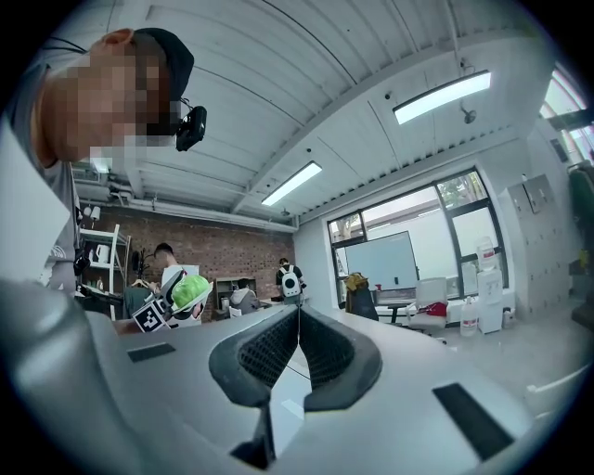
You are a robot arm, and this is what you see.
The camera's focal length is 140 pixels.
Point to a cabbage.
<191, 290>

